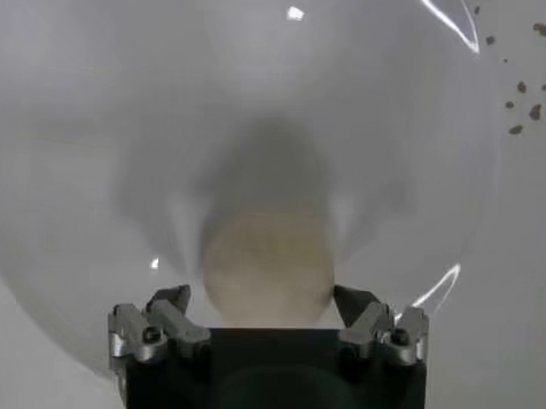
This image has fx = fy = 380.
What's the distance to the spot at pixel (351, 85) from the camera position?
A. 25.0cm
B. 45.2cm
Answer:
A. 25.0cm
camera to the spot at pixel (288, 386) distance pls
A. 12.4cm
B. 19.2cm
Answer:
A. 12.4cm
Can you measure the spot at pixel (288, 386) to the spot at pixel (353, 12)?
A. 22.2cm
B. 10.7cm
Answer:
A. 22.2cm
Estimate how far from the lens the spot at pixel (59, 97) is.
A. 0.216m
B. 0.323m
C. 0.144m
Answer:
A. 0.216m
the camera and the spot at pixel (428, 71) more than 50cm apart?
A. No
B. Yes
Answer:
A. No
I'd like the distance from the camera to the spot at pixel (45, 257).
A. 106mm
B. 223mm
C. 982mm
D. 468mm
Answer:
B. 223mm
